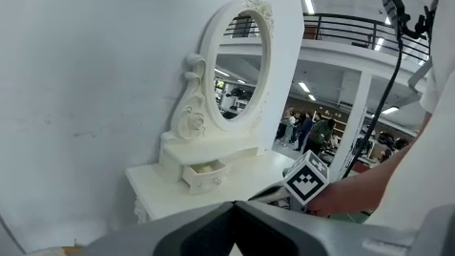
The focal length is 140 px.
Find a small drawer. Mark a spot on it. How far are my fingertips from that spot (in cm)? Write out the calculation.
Where the fingertips would meet: at (236, 201), depth ≈ 11.0 cm
Small drawer: at (204, 177), depth ≈ 43.6 cm
Ahead = object depth - fingertip depth = 43.6 - 11.0 = 32.6 cm
Right of the fingertips ≈ -7.7 cm
Down from the fingertips ≈ 7.8 cm
Distance = sqrt(ahead^2 + right^2 + down^2) = sqrt(32.6^2 + (-7.7)^2 + 7.8^2) = 34.4 cm
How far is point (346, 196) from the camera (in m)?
0.217
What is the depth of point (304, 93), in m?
4.609
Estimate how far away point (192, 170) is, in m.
0.439
